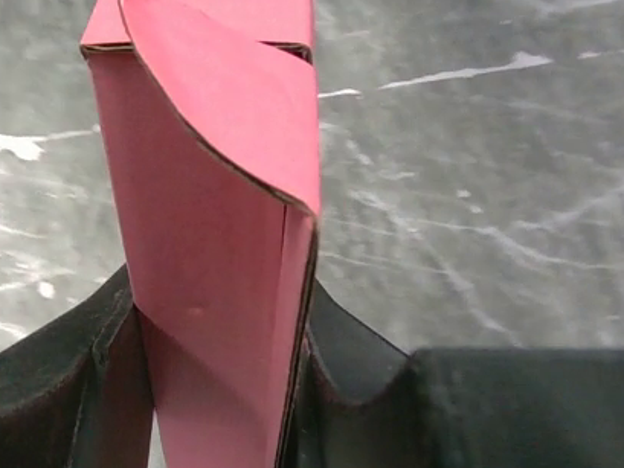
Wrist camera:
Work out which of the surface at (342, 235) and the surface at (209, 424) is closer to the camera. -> the surface at (209, 424)
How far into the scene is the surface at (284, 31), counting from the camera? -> approximately 7.4 cm
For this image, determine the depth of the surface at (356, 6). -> approximately 38.9 cm
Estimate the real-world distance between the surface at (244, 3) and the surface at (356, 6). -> approximately 33.3 cm
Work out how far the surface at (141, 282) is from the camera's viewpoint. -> approximately 9.4 cm
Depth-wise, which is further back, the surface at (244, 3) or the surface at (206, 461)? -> the surface at (206, 461)
